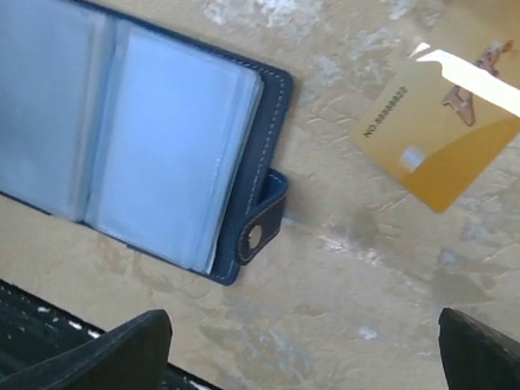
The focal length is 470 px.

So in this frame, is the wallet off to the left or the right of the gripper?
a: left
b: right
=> a
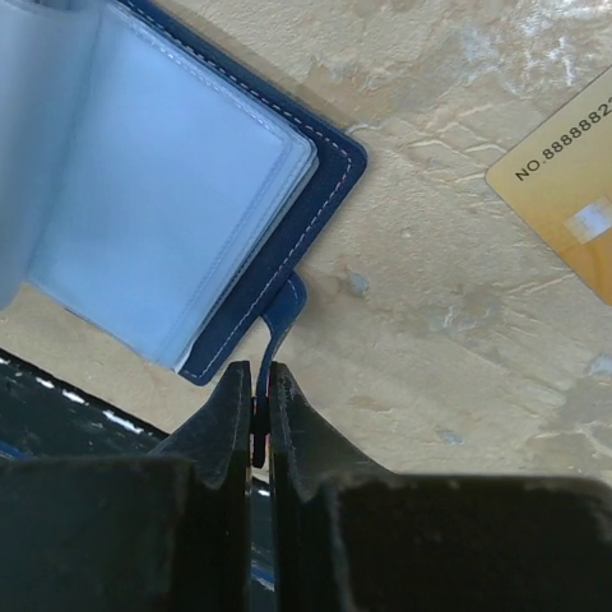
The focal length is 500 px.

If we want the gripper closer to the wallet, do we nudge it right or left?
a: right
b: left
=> b
